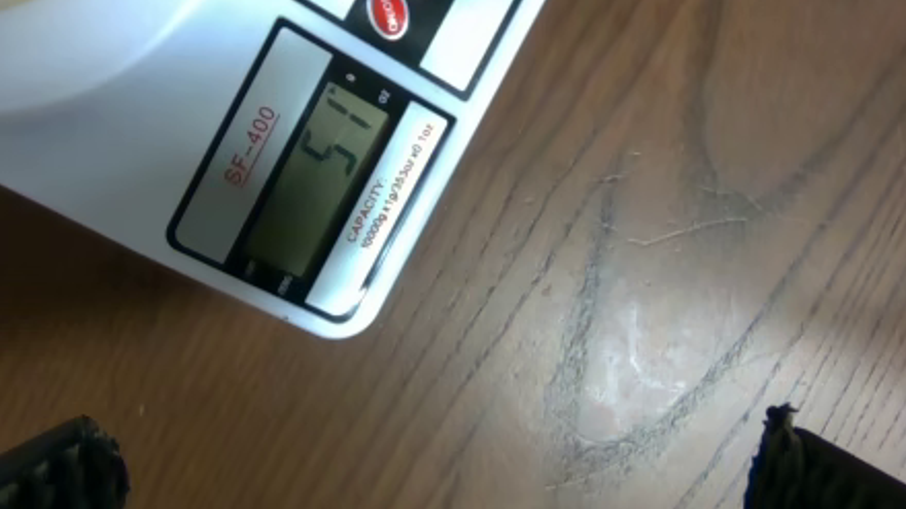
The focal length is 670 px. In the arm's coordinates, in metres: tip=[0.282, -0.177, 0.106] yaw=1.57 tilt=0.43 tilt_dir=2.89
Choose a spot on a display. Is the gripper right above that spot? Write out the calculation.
Display: at (338, 143)
Where the gripper would land: (395, 322)
Gap right in the image ~ -0.017 m
Gap up in the image ~ 0.054 m
Image right, in the arm's axes = (cos(yaw), sin(yaw)) = (cos(1.57), sin(1.57)) = (0.001, 1.000)
Image up, in the arm's axes = (-sin(yaw), cos(yaw)) = (-1.000, 0.001)
Move = gap right * image right + gap up * image up = -0.017 * (0.001, 1.000) + 0.054 * (-1.000, 0.001) = (-0.054, -0.017) m
Goal = tip + move = (0.282, -0.177) + (-0.054, -0.017) = (0.228, -0.194) m
Distance to move = sqrt((-0.054)**2 + (-0.017)**2) = 0.057 m
Lined up (within 0.02 m)? 0.057 >= 0.02, so no
